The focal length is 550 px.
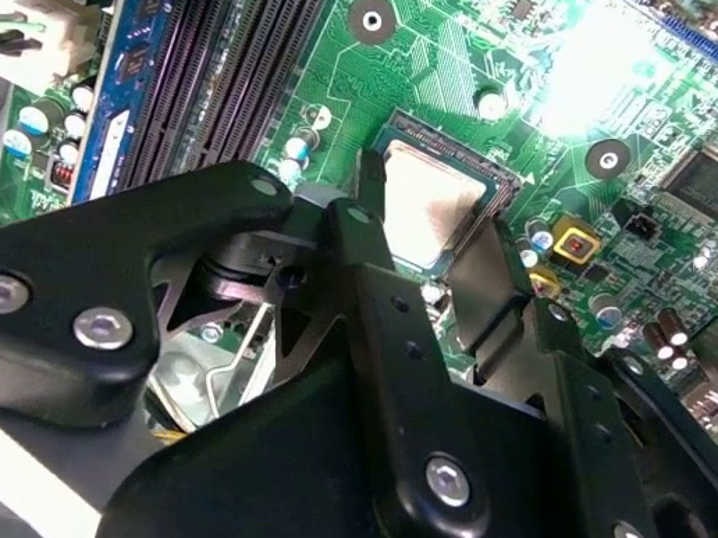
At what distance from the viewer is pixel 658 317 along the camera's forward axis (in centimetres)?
17.7

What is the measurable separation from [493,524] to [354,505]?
19 millimetres

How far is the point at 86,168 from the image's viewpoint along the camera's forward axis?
0.135 metres

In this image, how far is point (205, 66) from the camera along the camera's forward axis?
5.69 inches

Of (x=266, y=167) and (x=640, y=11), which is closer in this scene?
(x=640, y=11)

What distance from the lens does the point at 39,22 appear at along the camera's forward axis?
12.3 cm

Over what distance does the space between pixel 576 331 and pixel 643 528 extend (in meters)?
0.056

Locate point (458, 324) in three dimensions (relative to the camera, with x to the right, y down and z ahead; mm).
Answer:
(27, 15, 148)

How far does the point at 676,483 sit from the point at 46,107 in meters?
0.175

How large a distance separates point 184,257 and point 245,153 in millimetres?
73

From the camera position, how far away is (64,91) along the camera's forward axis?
0.490ft

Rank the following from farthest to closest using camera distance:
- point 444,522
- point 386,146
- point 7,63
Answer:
point 386,146
point 7,63
point 444,522

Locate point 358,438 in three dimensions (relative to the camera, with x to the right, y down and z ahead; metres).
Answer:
(0.000, 0.022, 0.072)

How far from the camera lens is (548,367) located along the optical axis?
0.334 feet

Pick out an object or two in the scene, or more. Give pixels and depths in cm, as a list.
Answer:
- cpu (430, 213): 15.9 cm
- socket (477, 164): 15.3 cm

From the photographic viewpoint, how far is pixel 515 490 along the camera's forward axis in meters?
0.076

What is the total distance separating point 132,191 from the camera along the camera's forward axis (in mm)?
90

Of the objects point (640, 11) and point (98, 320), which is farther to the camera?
point (640, 11)
